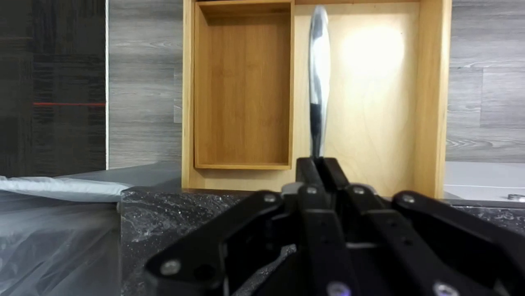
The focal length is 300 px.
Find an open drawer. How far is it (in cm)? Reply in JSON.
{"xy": [369, 123], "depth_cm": 50.6}
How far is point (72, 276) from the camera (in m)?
0.767
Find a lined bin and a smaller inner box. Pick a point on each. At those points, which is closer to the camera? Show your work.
Lined bin: pixel (61, 230), depth ~ 80.1 cm
Smaller inner box: pixel (243, 90), depth ~ 51.4 cm
Comparison: 51.4 < 80.1
Answer: smaller inner box
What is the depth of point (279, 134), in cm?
51.0
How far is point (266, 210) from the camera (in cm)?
11.3
